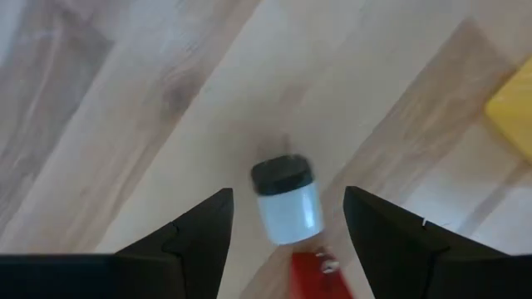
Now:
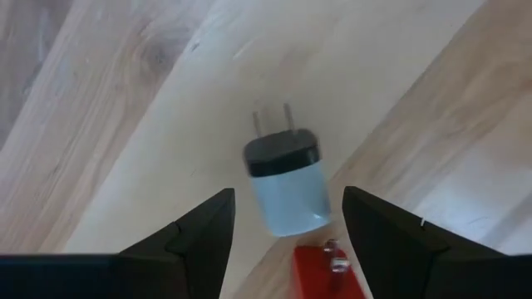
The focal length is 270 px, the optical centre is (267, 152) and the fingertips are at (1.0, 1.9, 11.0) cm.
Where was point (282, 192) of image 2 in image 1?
[283, 207]
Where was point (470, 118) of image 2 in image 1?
[430, 142]
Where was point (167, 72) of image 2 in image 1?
[184, 110]
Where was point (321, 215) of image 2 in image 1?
[313, 226]
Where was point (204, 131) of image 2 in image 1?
[215, 158]
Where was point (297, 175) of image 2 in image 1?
[294, 193]
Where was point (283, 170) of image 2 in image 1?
[284, 189]
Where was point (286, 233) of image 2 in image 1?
[284, 242]
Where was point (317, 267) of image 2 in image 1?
[310, 270]
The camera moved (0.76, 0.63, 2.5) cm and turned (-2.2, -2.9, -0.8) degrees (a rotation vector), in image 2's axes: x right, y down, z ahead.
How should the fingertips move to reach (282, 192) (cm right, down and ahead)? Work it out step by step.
Same point in image 1: (283, 207)
Lens distortion: small
Corrected for the turn = (283, 207) rotated by (2.2, 2.9, 0.8) degrees = (296, 197)
Parallax in x = 296 - 282 = 14 px
Pixels from centre = 296 - 267 = 29 px
Depth = (focal length · move right - pixels from centre · move ahead) / parallax = (270 · 0.76 - 29 · 2.5) / 14 = (205.2 - 72.5) / 14 = 132.7 / 14 = 9.5 cm
Right of the camera = (x - centre x) · depth / focal length = (282 - 267) · 9.5 / 270 = 0.5 cm
Down from the camera = (y - centre y) · depth / focal length = (192 - 152) · 9.5 / 270 = 1.4 cm
From the fingertips = (right, down, depth) - fingertips = (0.5, 1.4, 9.5) - (1.0, 1.9, 11.0) = (-0.5, -0.5, -1.5) cm
Between the fingers? yes
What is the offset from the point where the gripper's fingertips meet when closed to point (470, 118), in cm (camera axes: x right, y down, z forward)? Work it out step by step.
Same point in image 1: (430, 142)
Lens distortion: small
Corrected for the turn = (430, 142) rotated by (2.2, 2.9, 0.8) degrees = (450, 134)
Parallax in x = 450 - 470 = -20 px
Pixels from centre = 450 - 267 = 183 px
Depth = (focal length · move right - pixels from centre · move ahead) / parallax = (270 · 0.76 - 183 · 2.5) / (-20) = (205.2 - 457.5) / (-20) = -252.3 / (-20) = 12.6 cm
Right of the camera = (x - centre x) · depth / focal length = (470 - 267) · 12.6 / 270 = 9.5 cm
Down from the camera = (y - centre y) · depth / focal length = (118 - 152) · 12.6 / 270 = -1.6 cm
From the fingertips = (right, down, depth) - fingertips = (9.5, -1.6, 12.6) - (1.0, 1.9, 11.0) = (8.5, -3.5, 1.6) cm
Between the fingers? no
